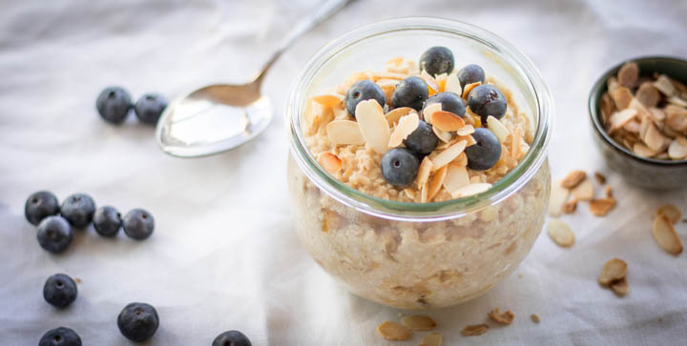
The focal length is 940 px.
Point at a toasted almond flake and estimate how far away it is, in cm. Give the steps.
Pixel: (373, 125)
Edges: (364, 100), (384, 152)
Apparent span = sqrt((384 - 364)^2 + (152 - 100)^2) = 56 px
Real span ≈ 2.1 cm
Depth = focal length * real span / apparent span = 940 * 2.1 / 56 = 35.2 cm
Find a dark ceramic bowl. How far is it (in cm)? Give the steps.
Pixel: (624, 155)
Edges: (634, 59), (642, 186)
Apparent span = sqrt((642 - 634)^2 + (186 - 59)^2) = 127 px
Real span ≈ 5.9 cm
Depth = focal length * real span / apparent span = 940 * 5.9 / 127 = 43.7 cm
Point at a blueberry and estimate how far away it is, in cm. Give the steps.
Pixel: (487, 102)
Edges: (469, 93), (505, 110)
Apparent span = sqrt((505 - 469)^2 + (110 - 93)^2) = 40 px
Real span ≈ 1.5 cm
Depth = focal length * real span / apparent span = 940 * 1.5 / 40 = 35.2 cm
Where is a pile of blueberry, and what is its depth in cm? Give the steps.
Pixel: (449, 102)
Edges: (352, 115), (507, 106)
Apparent span = sqrt((507 - 352)^2 + (115 - 106)^2) = 155 px
Real span ≈ 5.8 cm
Depth = focal length * real span / apparent span = 940 * 5.8 / 155 = 35.2 cm
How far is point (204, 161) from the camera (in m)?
0.474
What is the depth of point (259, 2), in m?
0.546
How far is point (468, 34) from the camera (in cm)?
39.7
